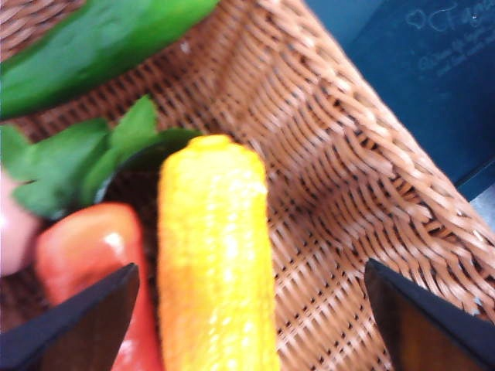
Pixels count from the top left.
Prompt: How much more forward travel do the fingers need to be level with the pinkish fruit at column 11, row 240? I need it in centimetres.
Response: Approximately 1.7 cm

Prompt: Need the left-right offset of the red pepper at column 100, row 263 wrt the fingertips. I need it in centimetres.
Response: Left: 5.7 cm

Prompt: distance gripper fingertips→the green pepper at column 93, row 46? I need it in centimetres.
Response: Approximately 11.5 cm

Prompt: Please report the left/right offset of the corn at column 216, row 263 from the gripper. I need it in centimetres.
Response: Left: 1.4 cm

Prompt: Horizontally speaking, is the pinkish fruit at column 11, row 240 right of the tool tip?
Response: Nope

